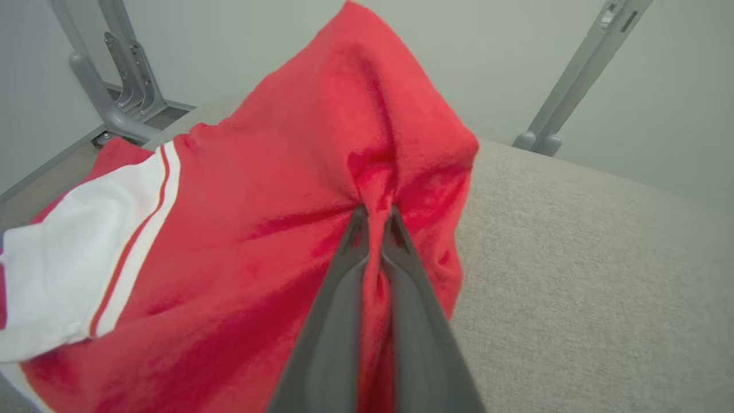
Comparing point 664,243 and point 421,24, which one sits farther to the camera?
point 421,24

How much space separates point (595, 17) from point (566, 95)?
0.474ft

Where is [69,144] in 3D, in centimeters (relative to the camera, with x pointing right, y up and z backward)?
(-65.6, 11.8, -58.4)

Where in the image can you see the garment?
(258, 229)

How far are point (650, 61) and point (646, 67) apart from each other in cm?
1.2

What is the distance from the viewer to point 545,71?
52.9cm

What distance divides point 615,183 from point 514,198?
0.17m

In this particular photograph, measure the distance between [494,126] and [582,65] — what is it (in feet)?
0.62

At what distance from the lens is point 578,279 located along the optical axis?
211 millimetres

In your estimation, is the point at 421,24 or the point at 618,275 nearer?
the point at 618,275

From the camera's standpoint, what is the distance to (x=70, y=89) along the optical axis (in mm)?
554

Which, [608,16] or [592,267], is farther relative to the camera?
[608,16]

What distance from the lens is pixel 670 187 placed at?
2.090ft

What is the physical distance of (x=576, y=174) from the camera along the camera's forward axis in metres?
0.32

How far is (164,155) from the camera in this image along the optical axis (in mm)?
227

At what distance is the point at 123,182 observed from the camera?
203 mm

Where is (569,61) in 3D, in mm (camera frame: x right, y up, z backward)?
(379, 256, -508)

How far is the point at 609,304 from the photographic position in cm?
19.9
